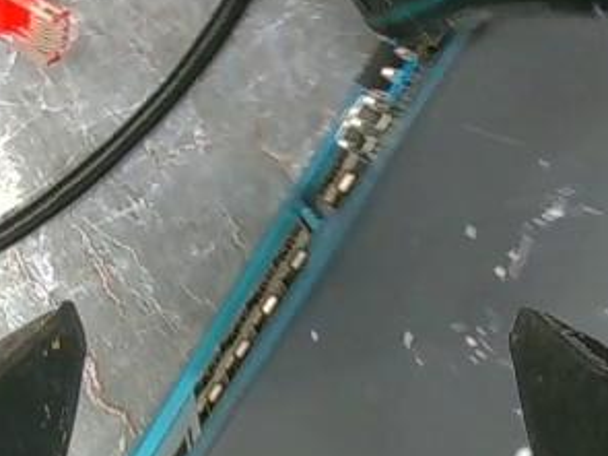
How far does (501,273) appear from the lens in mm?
205

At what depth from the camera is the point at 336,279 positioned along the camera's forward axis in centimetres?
19.6

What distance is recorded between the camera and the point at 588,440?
4.45 inches

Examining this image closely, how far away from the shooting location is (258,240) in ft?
0.77

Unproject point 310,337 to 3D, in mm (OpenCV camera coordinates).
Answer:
(2, 27, 199)

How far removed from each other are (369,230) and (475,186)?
0.03 m

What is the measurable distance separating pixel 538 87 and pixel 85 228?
12.6 cm

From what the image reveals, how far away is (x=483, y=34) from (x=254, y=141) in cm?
7.2

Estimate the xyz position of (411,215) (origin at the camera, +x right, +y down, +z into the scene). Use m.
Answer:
(0.026, -0.003, 0.195)

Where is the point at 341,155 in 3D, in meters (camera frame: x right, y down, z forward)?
(0.010, -0.019, 0.212)

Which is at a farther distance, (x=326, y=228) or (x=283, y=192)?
(x=283, y=192)

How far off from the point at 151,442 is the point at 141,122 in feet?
0.31

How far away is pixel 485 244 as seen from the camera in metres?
0.20

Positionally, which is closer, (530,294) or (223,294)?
(530,294)

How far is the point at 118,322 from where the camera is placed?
0.23 metres

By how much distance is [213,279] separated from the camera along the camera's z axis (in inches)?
9.27

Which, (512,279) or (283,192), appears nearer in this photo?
(512,279)

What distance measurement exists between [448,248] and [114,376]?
106mm

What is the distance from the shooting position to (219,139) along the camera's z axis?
225mm

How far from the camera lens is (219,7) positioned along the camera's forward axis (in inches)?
8.42
